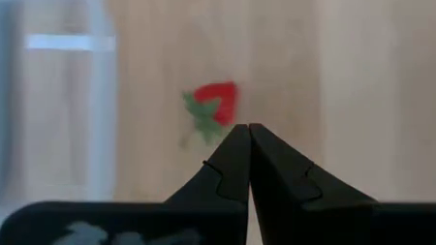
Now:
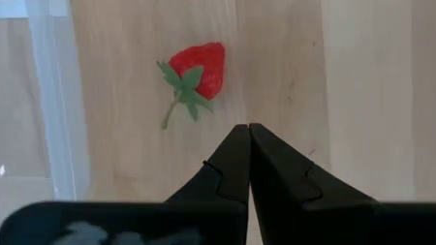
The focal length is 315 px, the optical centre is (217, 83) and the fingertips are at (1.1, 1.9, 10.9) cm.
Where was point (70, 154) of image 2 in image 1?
[99, 165]
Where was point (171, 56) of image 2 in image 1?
[195, 88]
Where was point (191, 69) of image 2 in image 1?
[211, 99]
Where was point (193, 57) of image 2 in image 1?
[213, 90]
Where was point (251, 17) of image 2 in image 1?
[261, 65]
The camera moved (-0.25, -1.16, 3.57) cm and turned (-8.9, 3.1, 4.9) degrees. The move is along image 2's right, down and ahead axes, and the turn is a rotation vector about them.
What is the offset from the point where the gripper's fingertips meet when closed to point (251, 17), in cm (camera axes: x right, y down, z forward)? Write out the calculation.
Match in image 1: (261, 65)
Lens distortion: small
Without the rotation = (261, 65) rotated by (8.9, -3.1, -4.9) degrees = (241, 12)
Shift in x = 241 − 251 = -10 px
Pixels from centre = 241 − 217 = 24 px
Depth = (focal length × move right − pixels from centre × move ahead) / shift = (315 × (-0.25) − 24 × 3.57) / (-10) = (-78.75 − 85.68) / (-10) = -164.43 / (-10) = 16.4 cm
Right of the camera = (x − centre x) × depth / focal length = (251 − 217) × 16.4 / 315 = 1.8 cm
Down from the camera = (y − centre y) × depth / focal length = (17 − 83) × 16.4 / 315 = -3.4 cm
From the fingertips = (right, down, depth) − fingertips = (1.8, -3.4, 16.4) − (1.1, 1.9, 10.9) = (0.7, -5.3, 5.5) cm
Between the fingers? no
